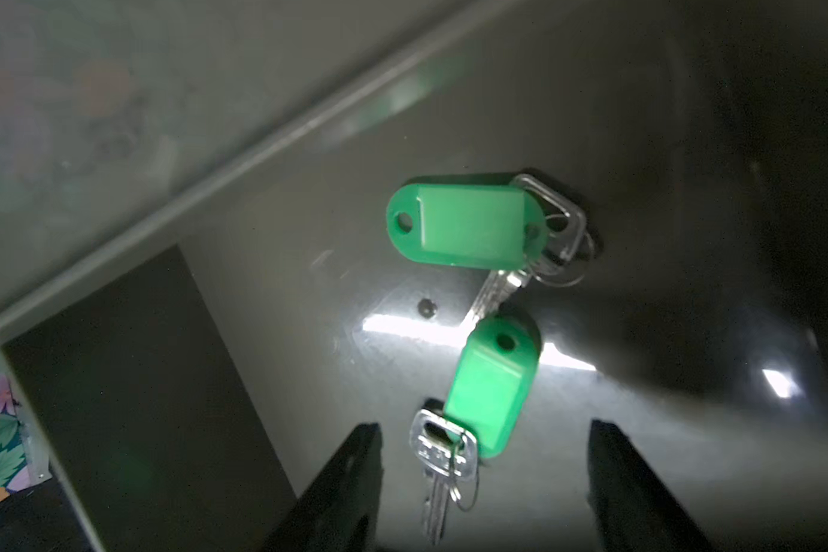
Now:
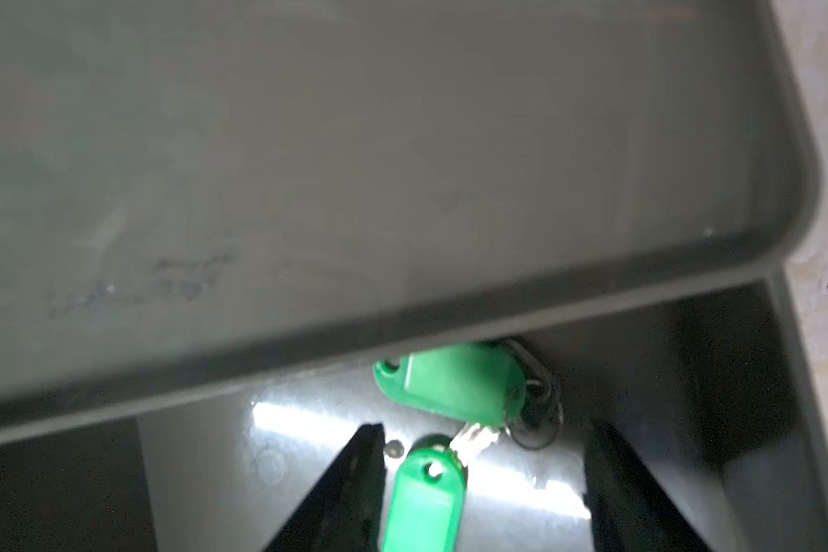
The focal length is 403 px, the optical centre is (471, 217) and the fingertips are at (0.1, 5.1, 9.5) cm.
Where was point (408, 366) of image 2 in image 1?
[421, 223]
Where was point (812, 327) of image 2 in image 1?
out of view
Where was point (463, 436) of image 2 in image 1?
[491, 284]
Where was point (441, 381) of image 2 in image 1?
[456, 231]
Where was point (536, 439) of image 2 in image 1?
[564, 277]
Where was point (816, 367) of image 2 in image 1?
out of view
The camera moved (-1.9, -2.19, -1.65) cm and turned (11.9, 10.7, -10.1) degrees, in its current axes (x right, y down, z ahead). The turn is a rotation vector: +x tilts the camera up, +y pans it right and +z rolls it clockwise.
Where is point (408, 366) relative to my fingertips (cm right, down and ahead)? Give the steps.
In image 1: (421, 223)
Lens distortion: small
Corrected for the turn = (421, 223) rotated by (-11.9, -10.7, 10.1) degrees = (332, 294)
Disparity in x = 332 − 408 = -76 px
Pixels from centre = 332 − 471 = -139 px
Depth = (focal length × move right − pixels from centre × move ahead) / disparity = (403 × (-1.9) − (-139) × (-1.65)) / (-76) = (-765.7 − 229.35) / (-76) = -995.05 / (-76) = 13.1 cm
Right of the camera ≈ -2.1 cm
Down from the camera ≈ 4.6 cm
From the fingertips = (right, down, depth) − fingertips = (-2.1, 4.6, 13.1) − (0.1, 5.1, 9.5) = (-2.2, -0.5, 3.6) cm
Would the fingertips close on that exact spot? no
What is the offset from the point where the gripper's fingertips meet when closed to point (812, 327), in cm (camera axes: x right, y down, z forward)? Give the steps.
In image 1: out of view, so can't triangulate
Depth ≈ 24.3 cm
Right of the camera ≈ 20.6 cm
Down from the camera ≈ 6.2 cm
From the fingertips = (right, down, depth) − fingertips = (20.6, 6.2, 24.3) − (0.1, 5.1, 9.5) = (20.5, 1.1, 14.8) cm
Would the fingertips close on that exact spot? no
